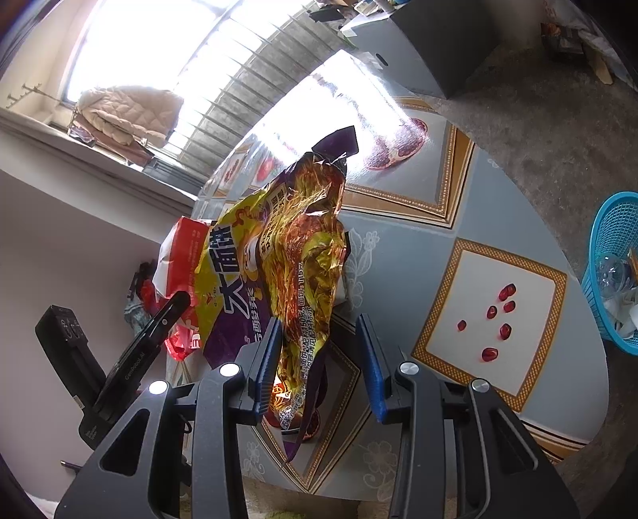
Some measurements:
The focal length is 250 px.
How far off is pixel x=284, y=90 from whoever took this picture? Answer in millimetres. A rough figure will do.

1823 millimeters

depth from camera for pixel x=396, y=452
Answer in millimetres. A rough figure will do.

99 millimeters

Which is farther from the spot the photo was taken from, pixel x=386, y=145 or pixel x=285, y=156?

pixel x=285, y=156

Does pixel x=223, y=308 appear closer to the camera than pixel x=254, y=92 in this picture? Write 1 for yes and 0 for no.

1

